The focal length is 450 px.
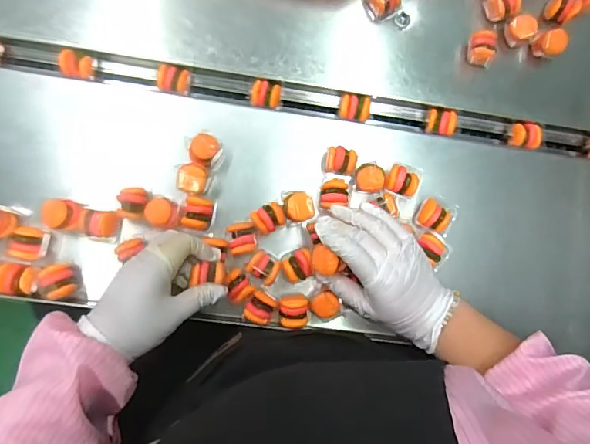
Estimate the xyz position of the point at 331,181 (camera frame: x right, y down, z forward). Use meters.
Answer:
(0.039, -0.043, 0.475)

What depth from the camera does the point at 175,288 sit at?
0.440 metres

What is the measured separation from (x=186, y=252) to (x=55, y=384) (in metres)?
0.139

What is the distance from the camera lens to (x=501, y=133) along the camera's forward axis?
0.536m

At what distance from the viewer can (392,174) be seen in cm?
47.1

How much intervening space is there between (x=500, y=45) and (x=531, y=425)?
441 millimetres

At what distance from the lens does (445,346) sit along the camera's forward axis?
413 mm

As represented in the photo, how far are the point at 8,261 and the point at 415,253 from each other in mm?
400

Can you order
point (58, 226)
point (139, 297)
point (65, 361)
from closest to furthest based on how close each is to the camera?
point (65, 361) < point (139, 297) < point (58, 226)

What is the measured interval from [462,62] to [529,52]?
0.267 ft

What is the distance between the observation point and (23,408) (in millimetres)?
327

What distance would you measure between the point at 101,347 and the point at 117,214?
158 mm

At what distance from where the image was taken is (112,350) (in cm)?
34.5

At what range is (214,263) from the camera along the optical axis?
43.0 centimetres

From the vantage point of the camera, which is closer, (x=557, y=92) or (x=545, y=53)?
(x=545, y=53)

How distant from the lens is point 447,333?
16.24 inches

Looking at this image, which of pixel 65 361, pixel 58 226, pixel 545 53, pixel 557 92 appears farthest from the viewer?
pixel 557 92

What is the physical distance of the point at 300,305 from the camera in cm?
45.5

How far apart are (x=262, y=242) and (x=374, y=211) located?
0.128 m

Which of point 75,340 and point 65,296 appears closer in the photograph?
point 75,340

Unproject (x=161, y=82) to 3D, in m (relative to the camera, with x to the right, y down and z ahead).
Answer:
(-0.143, -0.150, 0.482)

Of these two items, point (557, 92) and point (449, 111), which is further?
point (557, 92)

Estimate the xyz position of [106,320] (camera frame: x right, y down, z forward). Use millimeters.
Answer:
(-152, 79, 367)
